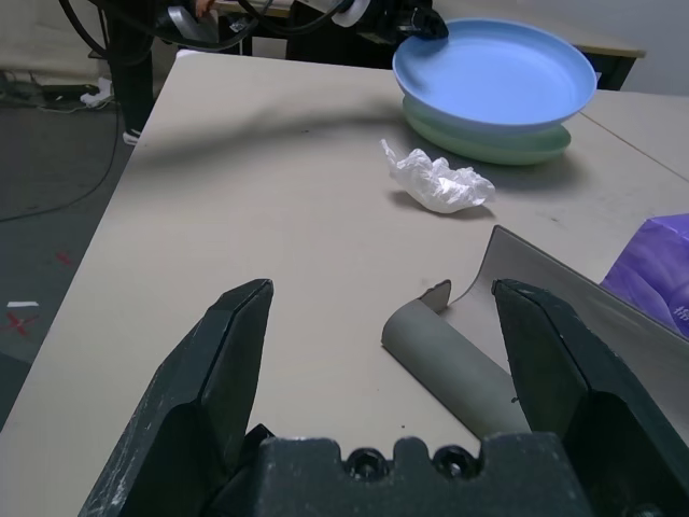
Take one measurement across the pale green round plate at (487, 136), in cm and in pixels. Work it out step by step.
Real span ~ 16.0 cm
Endpoints: (409, 123), (563, 150)
Apparent span = sqrt((563 - 409)**2 + (150 - 123)**2) = 156 px
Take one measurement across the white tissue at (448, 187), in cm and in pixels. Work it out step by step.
Real span ~ 8.3 cm
Endpoints: (389, 166), (484, 201)
Apparent span = sqrt((484 - 389)**2 + (201 - 166)**2) = 101 px
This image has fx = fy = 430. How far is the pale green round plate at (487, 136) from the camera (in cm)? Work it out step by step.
Depth = focal length * real span / apparent span = 430 * 16.0 / 156 = 44.1 cm
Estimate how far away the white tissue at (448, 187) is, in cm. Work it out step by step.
Depth = focal length * real span / apparent span = 430 * 8.3 / 101 = 35.3 cm
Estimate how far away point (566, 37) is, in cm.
121.4
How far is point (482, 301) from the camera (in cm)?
26.7
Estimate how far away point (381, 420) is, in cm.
19.5
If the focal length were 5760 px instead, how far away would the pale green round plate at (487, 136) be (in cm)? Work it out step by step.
Depth = focal length * real span / apparent span = 5760 * 16.0 / 156 = 590.8 cm
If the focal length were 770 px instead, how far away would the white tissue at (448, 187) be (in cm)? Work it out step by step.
Depth = focal length * real span / apparent span = 770 * 8.3 / 101 = 63.3 cm
